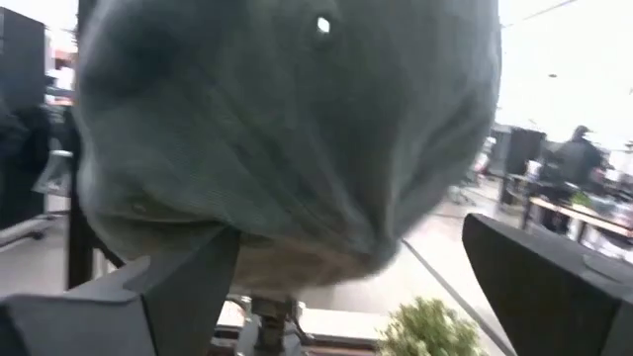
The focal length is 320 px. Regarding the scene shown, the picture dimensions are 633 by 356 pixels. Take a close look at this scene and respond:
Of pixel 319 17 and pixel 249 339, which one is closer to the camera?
pixel 319 17

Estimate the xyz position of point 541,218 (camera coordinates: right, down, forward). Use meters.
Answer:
(2.393, 0.443, 3.365)

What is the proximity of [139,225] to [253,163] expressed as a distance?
4.3cm

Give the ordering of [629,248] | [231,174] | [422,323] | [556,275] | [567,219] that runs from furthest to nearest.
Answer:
[567,219]
[629,248]
[422,323]
[231,174]
[556,275]

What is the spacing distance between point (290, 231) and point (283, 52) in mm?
48

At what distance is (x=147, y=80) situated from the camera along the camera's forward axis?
0.274ft

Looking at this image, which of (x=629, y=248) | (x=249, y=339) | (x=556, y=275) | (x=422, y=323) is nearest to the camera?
(x=556, y=275)

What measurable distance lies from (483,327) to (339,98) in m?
2.851

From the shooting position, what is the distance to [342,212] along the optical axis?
8.9 cm

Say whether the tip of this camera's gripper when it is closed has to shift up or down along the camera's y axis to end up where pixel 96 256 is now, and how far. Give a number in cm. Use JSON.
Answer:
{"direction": "down", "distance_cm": 13.2}

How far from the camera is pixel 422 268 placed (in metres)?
3.199

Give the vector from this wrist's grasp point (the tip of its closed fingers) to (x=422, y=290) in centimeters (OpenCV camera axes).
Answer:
(91.7, 96.5, 264.9)

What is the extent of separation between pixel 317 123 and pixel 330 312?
0.803 metres

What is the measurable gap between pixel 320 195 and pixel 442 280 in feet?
10.789

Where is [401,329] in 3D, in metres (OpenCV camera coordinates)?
(0.136, 0.244, 0.507)

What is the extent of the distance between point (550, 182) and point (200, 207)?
4221mm

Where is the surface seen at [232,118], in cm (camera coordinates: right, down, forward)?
(-2.1, -1.5, 8.2)

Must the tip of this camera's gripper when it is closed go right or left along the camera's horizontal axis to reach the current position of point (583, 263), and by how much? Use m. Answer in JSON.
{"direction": "right", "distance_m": 0.049}

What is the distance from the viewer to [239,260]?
0.109 metres

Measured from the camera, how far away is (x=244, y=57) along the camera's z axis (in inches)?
3.03

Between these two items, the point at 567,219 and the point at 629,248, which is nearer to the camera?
the point at 629,248

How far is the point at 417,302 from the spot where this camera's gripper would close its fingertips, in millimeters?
502

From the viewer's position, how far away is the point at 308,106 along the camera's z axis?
0.080 meters

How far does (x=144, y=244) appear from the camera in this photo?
0.327 feet

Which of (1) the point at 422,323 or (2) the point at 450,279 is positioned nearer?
(1) the point at 422,323

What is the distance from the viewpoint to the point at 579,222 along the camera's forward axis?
3.035 meters

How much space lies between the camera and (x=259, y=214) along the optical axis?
8.8 cm
